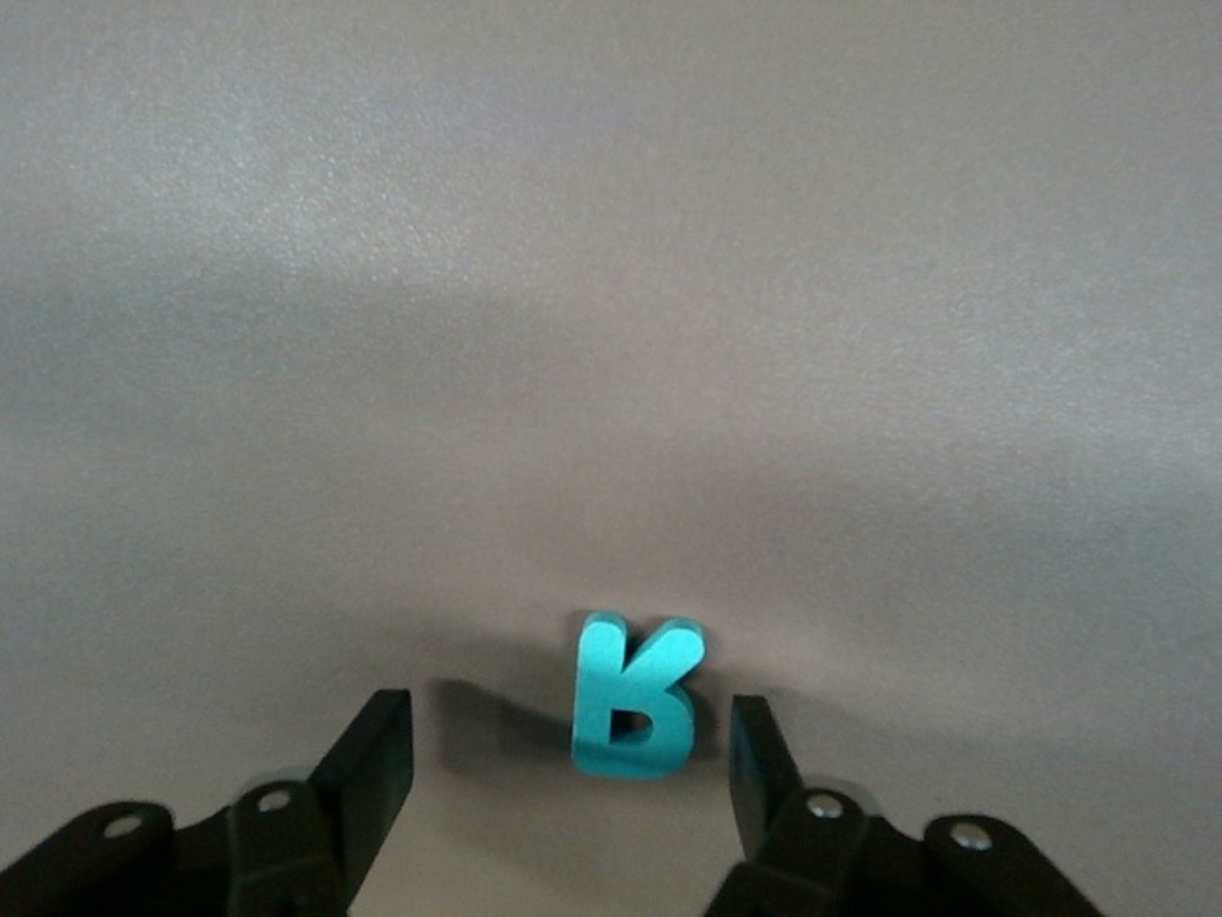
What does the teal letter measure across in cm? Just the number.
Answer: 2.3
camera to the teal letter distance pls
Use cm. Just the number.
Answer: 15.0
